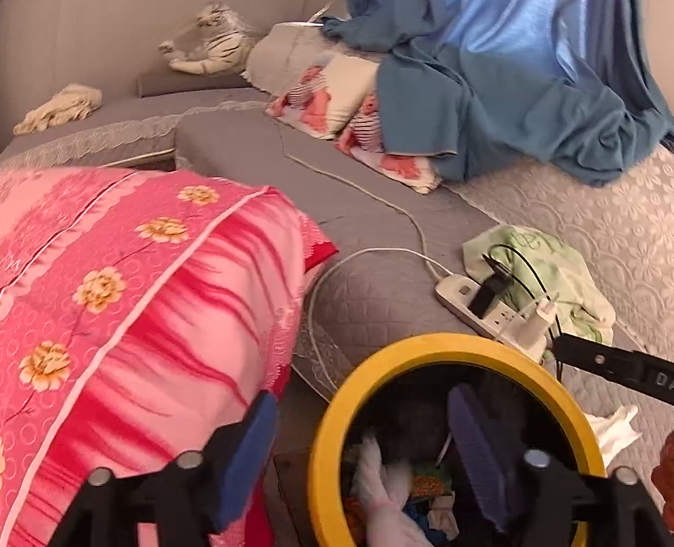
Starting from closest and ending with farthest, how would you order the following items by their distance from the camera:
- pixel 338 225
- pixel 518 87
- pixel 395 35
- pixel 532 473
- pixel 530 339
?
1. pixel 532 473
2. pixel 530 339
3. pixel 338 225
4. pixel 518 87
5. pixel 395 35

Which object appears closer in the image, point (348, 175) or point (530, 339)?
point (530, 339)

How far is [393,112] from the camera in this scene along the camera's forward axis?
0.889m

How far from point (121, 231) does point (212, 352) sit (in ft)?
0.536

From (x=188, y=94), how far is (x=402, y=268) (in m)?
1.719

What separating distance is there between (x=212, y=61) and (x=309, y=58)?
0.722 meters

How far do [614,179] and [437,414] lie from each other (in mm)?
768

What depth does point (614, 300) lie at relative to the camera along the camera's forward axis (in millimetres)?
632

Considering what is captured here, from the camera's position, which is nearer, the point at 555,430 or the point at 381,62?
the point at 555,430

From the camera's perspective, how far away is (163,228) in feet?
0.954

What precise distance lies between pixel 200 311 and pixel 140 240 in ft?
0.325

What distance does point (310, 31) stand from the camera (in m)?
1.490

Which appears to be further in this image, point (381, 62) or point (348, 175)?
point (381, 62)

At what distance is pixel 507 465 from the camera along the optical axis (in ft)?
0.217

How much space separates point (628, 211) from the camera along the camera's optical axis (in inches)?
22.88

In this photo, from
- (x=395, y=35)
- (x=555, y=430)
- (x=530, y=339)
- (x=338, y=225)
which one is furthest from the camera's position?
(x=395, y=35)

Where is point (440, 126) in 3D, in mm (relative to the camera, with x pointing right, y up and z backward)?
(271, 407, -810)

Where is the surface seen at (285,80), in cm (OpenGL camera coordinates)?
(-29.7, 105.7, -157.2)

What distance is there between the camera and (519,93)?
777 millimetres

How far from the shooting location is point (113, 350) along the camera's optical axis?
184 millimetres

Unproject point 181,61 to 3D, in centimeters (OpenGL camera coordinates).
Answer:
(-96.6, 132.6, -156.2)

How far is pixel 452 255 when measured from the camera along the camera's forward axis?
2.035 feet

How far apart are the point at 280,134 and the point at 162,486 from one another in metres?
1.143
